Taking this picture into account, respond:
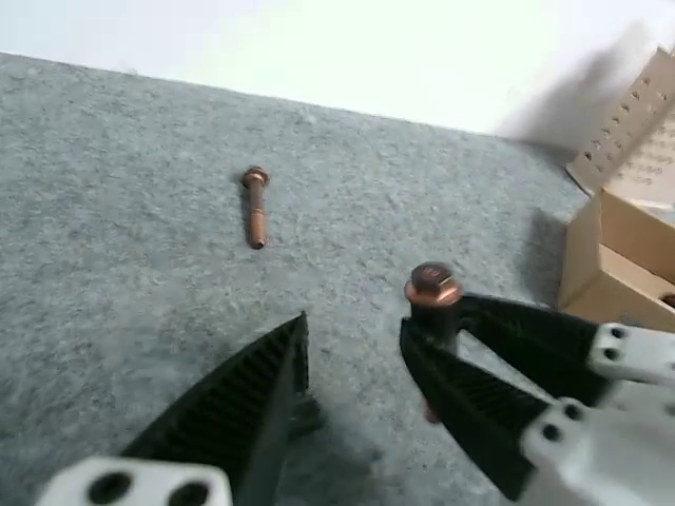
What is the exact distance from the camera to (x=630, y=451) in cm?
11.0

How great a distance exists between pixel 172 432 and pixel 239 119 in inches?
14.59

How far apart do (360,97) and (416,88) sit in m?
0.063

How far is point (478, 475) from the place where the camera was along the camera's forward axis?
0.818ft

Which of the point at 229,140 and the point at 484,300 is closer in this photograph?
the point at 484,300

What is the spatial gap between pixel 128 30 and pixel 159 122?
0.291ft

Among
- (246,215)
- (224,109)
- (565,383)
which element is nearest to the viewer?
(565,383)

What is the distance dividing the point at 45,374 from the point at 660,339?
0.243 metres

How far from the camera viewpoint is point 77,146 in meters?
0.331

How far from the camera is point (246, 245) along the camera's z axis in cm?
31.5

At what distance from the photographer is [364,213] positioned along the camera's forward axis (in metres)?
0.384

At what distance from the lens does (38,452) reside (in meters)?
0.192

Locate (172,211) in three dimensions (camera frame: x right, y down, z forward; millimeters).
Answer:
(-108, -27, 315)

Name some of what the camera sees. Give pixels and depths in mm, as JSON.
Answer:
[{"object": "loose bolt", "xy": [254, 206], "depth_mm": 334}]

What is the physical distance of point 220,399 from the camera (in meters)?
0.100

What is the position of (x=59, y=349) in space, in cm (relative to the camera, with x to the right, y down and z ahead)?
(-13.0, 4.6, 22.5)

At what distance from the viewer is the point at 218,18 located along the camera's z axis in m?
0.410

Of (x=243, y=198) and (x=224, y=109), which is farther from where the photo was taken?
(x=224, y=109)
